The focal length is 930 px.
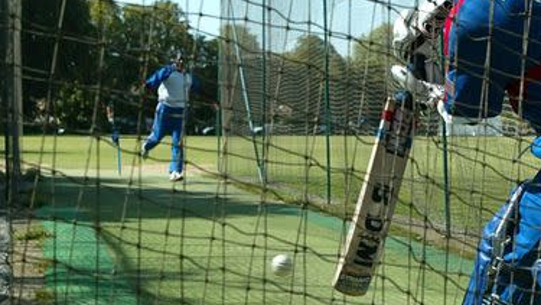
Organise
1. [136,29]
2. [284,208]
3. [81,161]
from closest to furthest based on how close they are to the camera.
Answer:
[136,29]
[284,208]
[81,161]

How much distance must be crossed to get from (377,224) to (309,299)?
218cm

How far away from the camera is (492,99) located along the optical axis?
10.4ft

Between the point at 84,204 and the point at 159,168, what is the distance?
6.61 metres

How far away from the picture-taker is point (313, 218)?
396 inches

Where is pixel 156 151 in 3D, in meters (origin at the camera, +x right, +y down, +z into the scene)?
(-2.10, -0.03, 17.43)

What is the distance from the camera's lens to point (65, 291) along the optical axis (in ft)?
16.9

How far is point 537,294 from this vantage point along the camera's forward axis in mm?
3216

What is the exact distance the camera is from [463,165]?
23.4 ft

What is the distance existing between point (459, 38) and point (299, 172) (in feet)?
31.7

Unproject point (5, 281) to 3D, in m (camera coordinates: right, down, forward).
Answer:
(-1.48, 0.72, 5.34)

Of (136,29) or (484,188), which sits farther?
(484,188)

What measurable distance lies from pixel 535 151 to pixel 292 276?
292 cm

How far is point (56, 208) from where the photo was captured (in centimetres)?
986

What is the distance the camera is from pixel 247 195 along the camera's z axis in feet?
41.5

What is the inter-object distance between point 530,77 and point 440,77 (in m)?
0.38

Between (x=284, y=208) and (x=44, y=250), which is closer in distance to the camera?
(x=44, y=250)

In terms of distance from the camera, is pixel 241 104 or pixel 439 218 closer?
pixel 439 218

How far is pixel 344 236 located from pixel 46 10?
2538 millimetres

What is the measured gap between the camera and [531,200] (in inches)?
126

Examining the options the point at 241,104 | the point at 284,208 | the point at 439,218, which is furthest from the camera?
the point at 241,104

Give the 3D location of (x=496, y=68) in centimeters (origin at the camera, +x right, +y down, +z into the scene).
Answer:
(76, -28, 309)

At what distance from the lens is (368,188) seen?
11.6 ft
